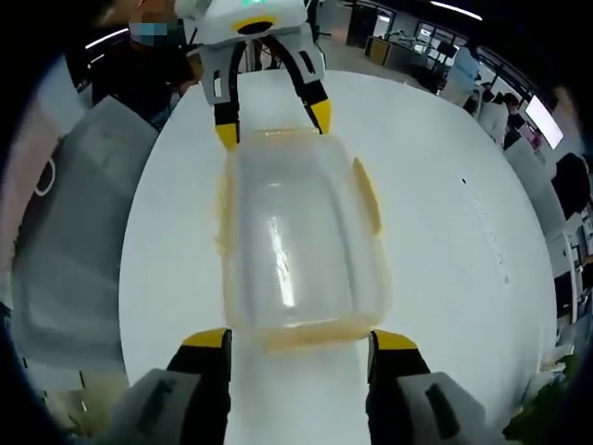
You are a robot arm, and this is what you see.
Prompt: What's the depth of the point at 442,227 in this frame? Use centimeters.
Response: 22.1

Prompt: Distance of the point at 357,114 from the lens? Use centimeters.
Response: 31.8

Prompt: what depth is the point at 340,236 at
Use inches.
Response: 8.2

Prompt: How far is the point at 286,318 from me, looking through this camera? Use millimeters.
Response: 171

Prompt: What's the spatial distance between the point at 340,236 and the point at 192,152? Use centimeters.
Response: 25.7

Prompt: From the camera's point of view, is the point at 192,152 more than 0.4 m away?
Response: nope

